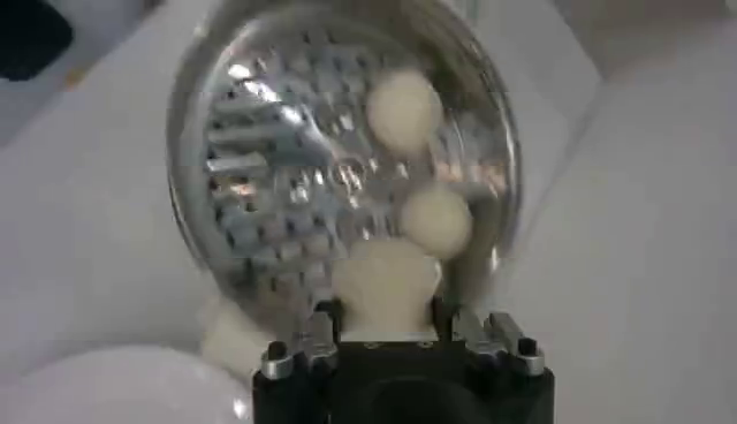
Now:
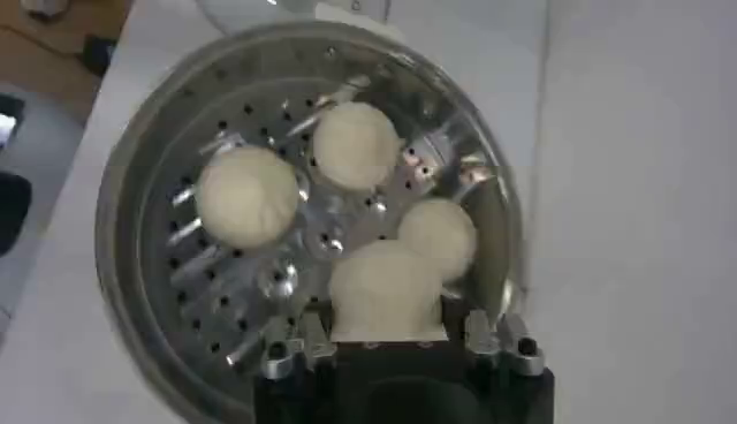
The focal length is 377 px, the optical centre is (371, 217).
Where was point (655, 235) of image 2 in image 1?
[609, 310]
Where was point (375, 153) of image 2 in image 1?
[421, 120]
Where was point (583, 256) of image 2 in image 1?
[540, 309]
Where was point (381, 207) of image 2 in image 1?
[404, 173]
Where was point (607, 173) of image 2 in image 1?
[589, 247]
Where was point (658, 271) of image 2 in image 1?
[599, 340]
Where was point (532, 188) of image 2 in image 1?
[520, 238]
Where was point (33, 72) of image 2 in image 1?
out of view
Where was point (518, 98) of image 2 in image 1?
[540, 158]
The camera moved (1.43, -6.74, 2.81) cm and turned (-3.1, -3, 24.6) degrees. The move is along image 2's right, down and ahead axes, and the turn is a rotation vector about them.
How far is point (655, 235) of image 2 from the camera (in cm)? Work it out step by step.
In image 1: (609, 310)
Lens distortion: small
With the camera's turn undone = (609, 310) rotated by (3.1, 3, -24.6) degrees = (650, 178)
Disparity in y = 178 - 235 = -57 px
Pixels from centre = 178 - 217 = -39 px
Depth = (focal length × move down - pixels from centre × move ahead) / disparity = (377 × (-6.74) - (-39) × 2.81) / (-57) = (-2540.98 - (-109.59)) / (-57) = -2431.39 / (-57) = 42.7 cm
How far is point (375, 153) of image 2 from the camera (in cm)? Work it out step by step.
In image 1: (421, 120)
Lens distortion: small
With the camera's turn undone = (421, 120) rotated by (3.1, 3, -24.6) degrees = (391, 81)
Disparity in y = 81 - 153 = -72 px
Pixels from centre = 81 - 217 = -136 px
Depth = (focal length × move down - pixels from centre × move ahead) / disparity = (377 × (-6.74) - (-136) × 2.81) / (-72) = (-2540.98 - (-382.16)) / (-72) = -2158.82 / (-72) = 30.0 cm
